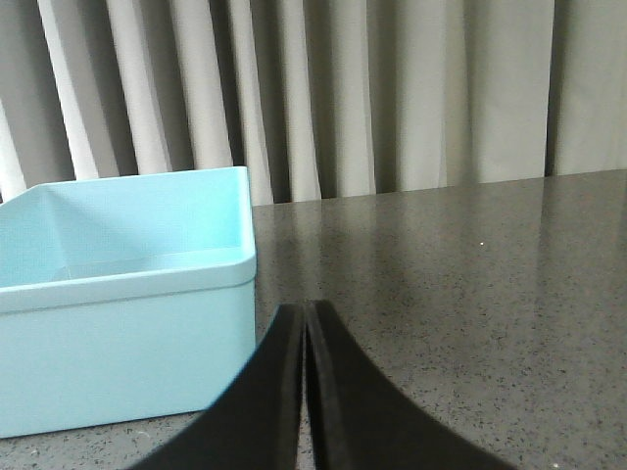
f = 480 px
<question>How far off is the box at [127, 294] from whoever took this picture? Use centimetres. Roughly is fine. Tell me briefly.</question>
<answer>The range from the camera to the box at [127, 294] is 27 cm.</answer>
<question>Find the depth of point [502, 83]. Use centimetres. Roughly is fine. Tell me briefly.</question>
<answer>Measured from the camera, point [502, 83] is 73 cm away.</answer>
<question>the depth at point [597, 39]? Use centimetres. Roughly is fine. Tell me briefly.</question>
<answer>Point [597, 39] is at a depth of 70 cm.</answer>
<question>distance from the box at [127, 294] to point [502, 83]? Use centimetres. Roughly is fine. Tell me briefly.</question>
<answer>distance from the box at [127, 294] to point [502, 83] is roughly 65 cm</answer>
<question>Can you estimate how far point [133, 141] is from point [275, 70]? Use centimetres. Roughly is fine. Tell me briefly.</question>
<answer>In the real scene, point [275, 70] and point [133, 141] are separated by 24 cm, point to point.</answer>
<question>Let me know whether point [537, 157] is farther from the camera than 100 cm. (yes/no)</question>
<answer>no</answer>
<question>Is point [133, 141] more distant from the camera than 100 cm? (yes/no)</question>
<answer>no</answer>
